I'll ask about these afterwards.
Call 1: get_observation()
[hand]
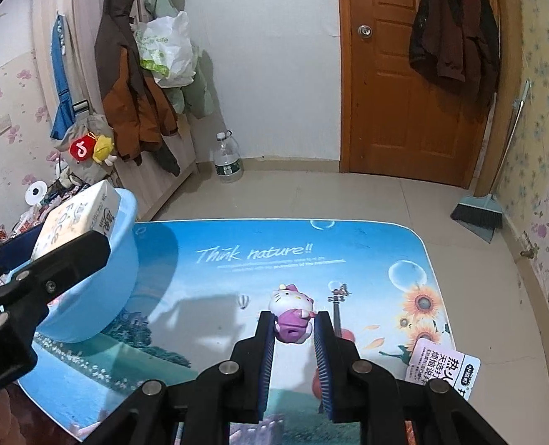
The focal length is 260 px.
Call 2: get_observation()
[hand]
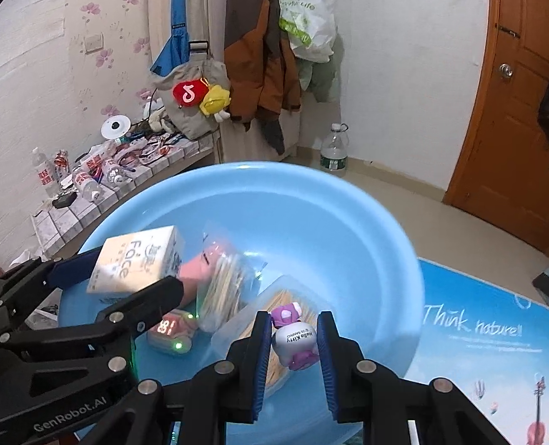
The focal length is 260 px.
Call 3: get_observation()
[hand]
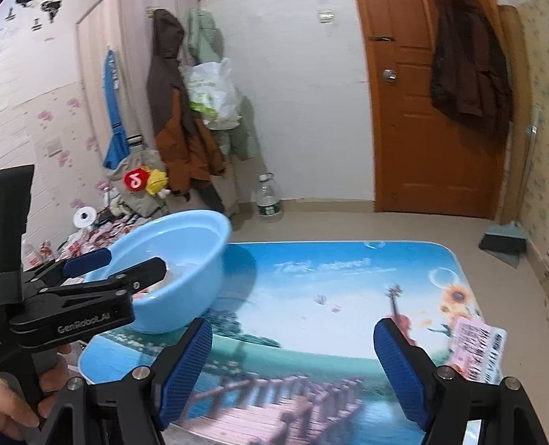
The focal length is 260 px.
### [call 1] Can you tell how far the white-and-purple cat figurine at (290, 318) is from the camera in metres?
0.12 metres.

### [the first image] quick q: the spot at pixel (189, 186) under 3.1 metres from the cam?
Yep.

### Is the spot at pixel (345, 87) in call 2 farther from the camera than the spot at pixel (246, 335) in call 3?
Yep.

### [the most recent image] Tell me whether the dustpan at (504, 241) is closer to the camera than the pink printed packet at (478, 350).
Nope.

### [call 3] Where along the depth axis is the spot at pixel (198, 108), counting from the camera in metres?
1.11 metres.

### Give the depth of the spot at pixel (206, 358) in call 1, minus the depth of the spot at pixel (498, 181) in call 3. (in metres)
-0.97 metres.

